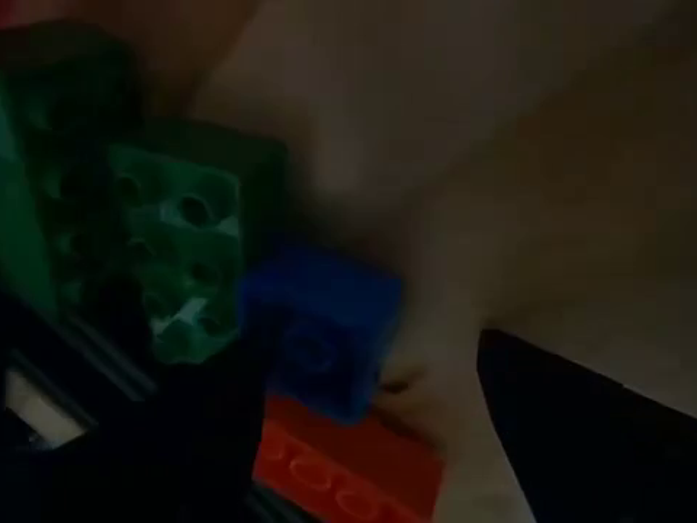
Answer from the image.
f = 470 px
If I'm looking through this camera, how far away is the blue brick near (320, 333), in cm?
10.0 centimetres.
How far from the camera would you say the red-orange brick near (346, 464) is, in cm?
12.7 centimetres.
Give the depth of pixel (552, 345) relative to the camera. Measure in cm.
10.9 centimetres.
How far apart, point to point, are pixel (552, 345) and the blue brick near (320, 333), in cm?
5.4 centimetres.
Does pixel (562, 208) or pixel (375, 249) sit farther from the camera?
Pixel (375, 249).
